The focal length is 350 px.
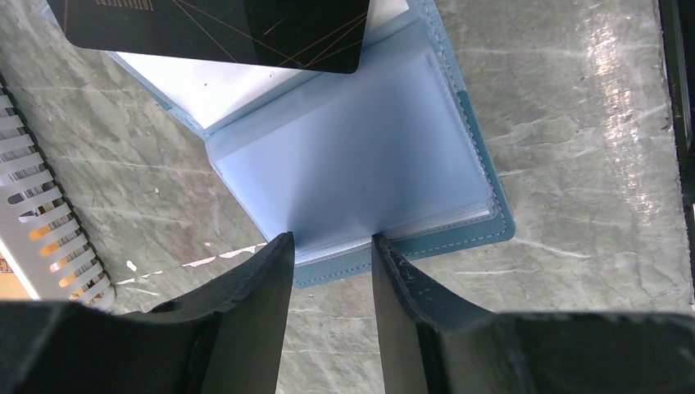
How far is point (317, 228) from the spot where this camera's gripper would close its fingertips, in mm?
9

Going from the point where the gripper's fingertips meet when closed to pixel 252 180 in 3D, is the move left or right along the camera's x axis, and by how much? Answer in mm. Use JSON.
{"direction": "left", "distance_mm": 32}

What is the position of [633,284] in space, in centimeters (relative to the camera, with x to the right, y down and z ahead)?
(11.0, 3.2, 13.3)

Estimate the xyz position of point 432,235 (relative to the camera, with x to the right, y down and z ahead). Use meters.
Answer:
(0.034, 0.014, 0.139)

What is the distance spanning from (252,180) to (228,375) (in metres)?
0.087

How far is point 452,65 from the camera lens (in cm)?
11.5

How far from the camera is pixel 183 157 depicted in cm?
16.3

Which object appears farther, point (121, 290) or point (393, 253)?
point (121, 290)

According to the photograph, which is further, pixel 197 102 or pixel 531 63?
pixel 197 102

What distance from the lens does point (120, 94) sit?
158 mm

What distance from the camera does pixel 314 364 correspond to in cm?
19.8

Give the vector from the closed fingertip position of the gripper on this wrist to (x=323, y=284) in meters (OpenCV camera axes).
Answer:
(-0.005, 0.024, 0.023)

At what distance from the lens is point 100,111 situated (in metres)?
0.165

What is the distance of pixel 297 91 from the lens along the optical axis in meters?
0.124

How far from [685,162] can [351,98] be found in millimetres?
110

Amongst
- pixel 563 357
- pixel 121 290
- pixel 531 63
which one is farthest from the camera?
pixel 121 290

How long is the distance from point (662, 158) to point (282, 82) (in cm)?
12.9

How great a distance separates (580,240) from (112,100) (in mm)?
206

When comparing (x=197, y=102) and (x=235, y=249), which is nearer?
(x=197, y=102)

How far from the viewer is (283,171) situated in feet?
0.446

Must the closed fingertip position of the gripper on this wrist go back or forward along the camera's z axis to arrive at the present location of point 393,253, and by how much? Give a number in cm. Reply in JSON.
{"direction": "back", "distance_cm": 3.3}

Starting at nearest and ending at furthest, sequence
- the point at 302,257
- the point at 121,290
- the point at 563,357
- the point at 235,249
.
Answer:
the point at 563,357, the point at 302,257, the point at 235,249, the point at 121,290

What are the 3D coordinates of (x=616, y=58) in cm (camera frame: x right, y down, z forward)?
(8.2, -4.3, 10.6)

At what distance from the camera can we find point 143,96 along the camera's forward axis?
0.155 m

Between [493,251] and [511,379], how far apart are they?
0.394 feet

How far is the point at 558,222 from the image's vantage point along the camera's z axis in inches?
5.16
